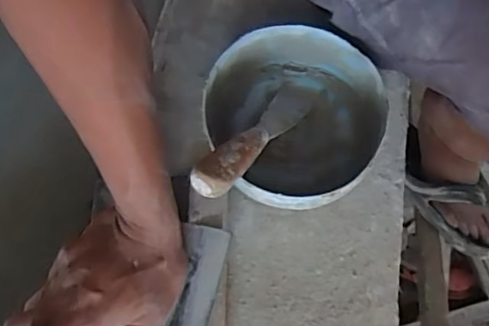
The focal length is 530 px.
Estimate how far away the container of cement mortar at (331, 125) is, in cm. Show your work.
Edge pixels: (202, 116), (387, 116)
Physical size: about 16.9 cm
Size in the image = 387 - 202 = 185 px
Distance from the camera = focal length * physical size / size in the image = 530 * 16.9 / 185 = 48.4 cm
